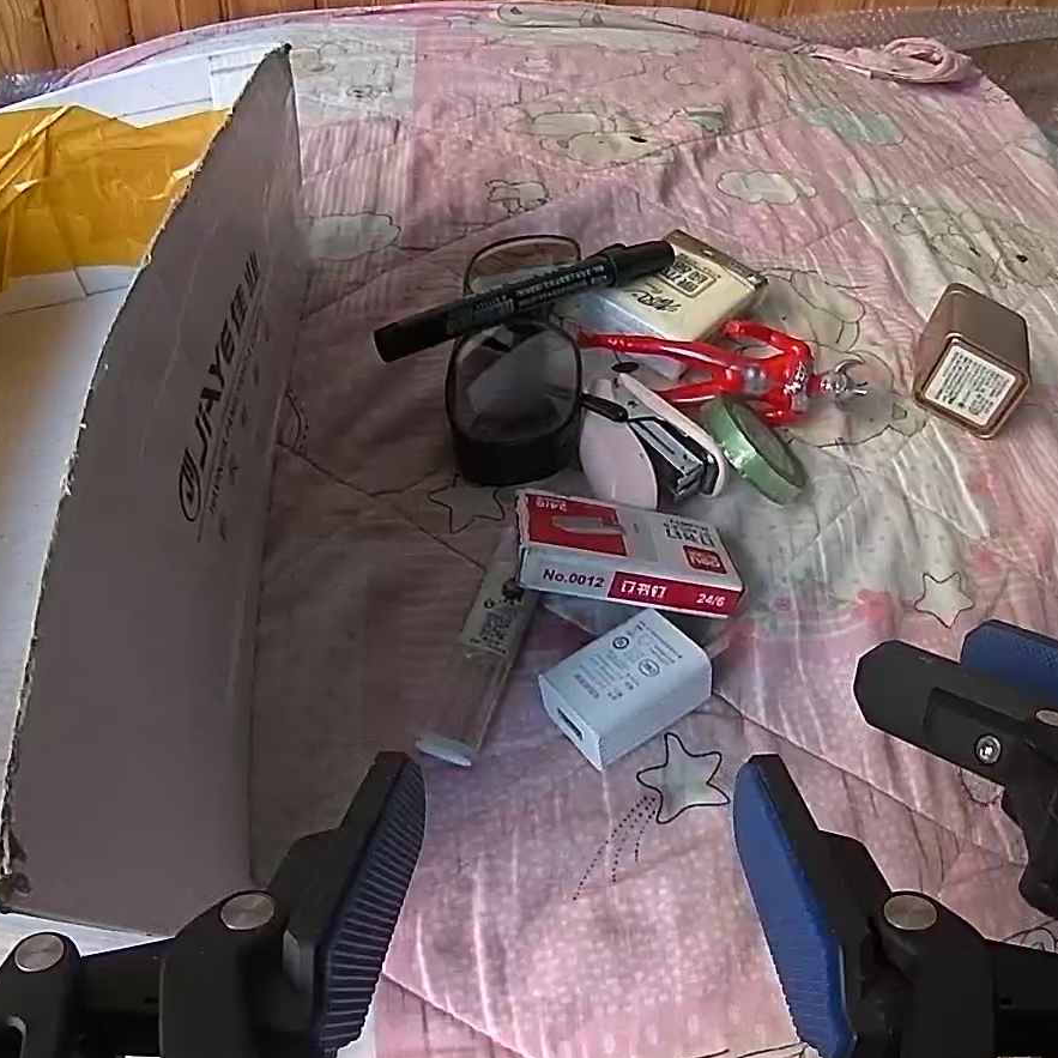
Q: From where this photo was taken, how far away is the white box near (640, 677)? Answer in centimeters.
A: 21.2 cm
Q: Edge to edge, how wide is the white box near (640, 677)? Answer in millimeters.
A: 46 mm
